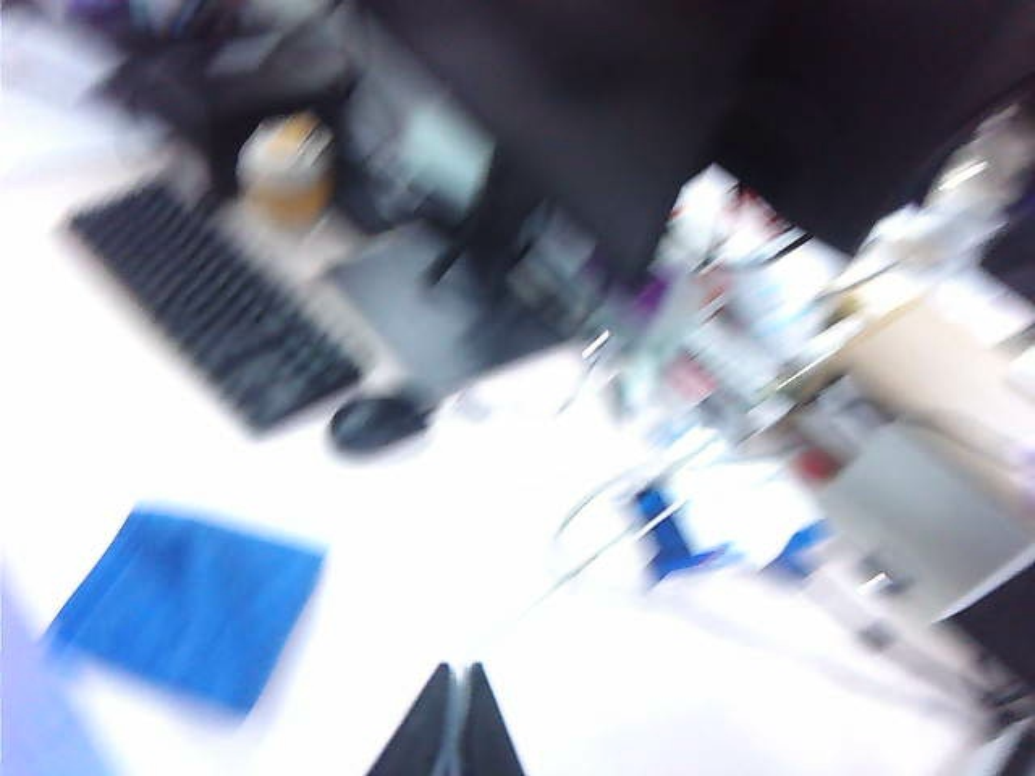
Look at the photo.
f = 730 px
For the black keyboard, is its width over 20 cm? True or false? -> False.
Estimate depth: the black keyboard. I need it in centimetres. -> Approximately 73.3 cm.
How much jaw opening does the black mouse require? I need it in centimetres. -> Approximately 5.0 cm.
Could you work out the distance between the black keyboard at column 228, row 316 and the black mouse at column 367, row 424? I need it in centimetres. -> Approximately 18.9 cm.
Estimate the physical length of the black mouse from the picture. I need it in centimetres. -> Approximately 9.0 cm.
